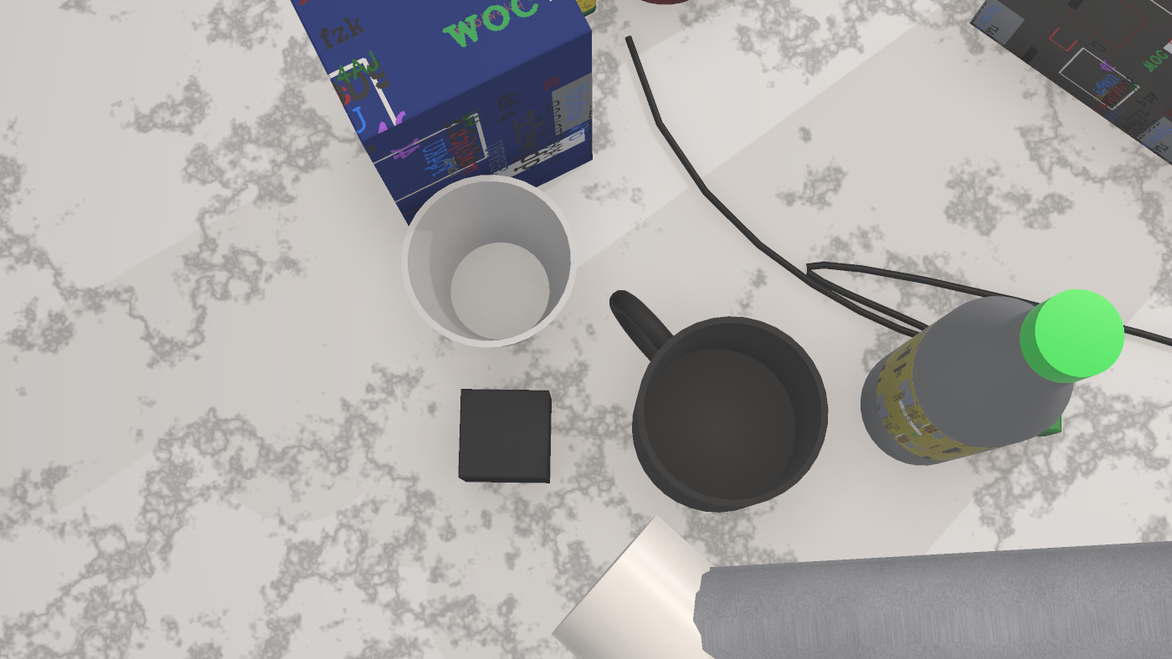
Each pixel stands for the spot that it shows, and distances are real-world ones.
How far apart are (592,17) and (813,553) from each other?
0.978 ft

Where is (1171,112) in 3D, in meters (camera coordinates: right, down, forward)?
(0.282, -0.105, 0.670)

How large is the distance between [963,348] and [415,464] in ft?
0.934

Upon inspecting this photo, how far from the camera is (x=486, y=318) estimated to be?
69.9 cm

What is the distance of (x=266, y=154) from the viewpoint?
71.7 cm

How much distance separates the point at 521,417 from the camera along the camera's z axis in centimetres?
65.3

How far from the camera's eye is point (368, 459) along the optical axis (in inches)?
27.23

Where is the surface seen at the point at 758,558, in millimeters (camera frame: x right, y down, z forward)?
(85, 113, 683)

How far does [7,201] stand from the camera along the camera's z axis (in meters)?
0.714

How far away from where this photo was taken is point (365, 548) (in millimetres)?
685

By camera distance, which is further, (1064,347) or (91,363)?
(91,363)

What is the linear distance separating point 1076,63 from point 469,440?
35.3 cm

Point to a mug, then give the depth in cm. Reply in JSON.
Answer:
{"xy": [722, 408], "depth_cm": 69.1}

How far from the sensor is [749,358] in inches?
27.34

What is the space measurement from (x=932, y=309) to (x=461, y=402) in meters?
0.243

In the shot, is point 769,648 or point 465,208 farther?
point 465,208

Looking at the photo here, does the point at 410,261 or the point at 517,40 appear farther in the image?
the point at 410,261

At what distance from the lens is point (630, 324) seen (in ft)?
2.199
